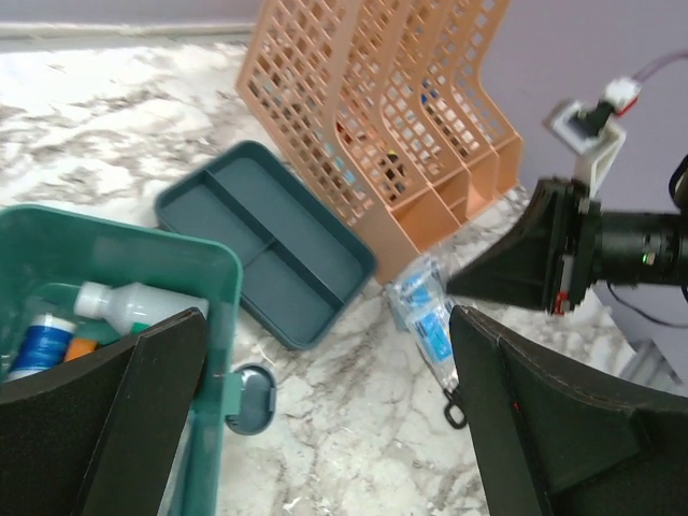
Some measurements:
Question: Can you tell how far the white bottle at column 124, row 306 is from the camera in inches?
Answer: 13.4 inches

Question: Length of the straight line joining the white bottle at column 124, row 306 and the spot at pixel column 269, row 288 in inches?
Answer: 5.8 inches

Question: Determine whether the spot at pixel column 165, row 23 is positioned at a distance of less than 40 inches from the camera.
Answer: yes

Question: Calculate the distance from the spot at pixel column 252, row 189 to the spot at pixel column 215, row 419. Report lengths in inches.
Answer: 11.2 inches

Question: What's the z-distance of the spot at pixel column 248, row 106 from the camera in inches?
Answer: 21.2 inches

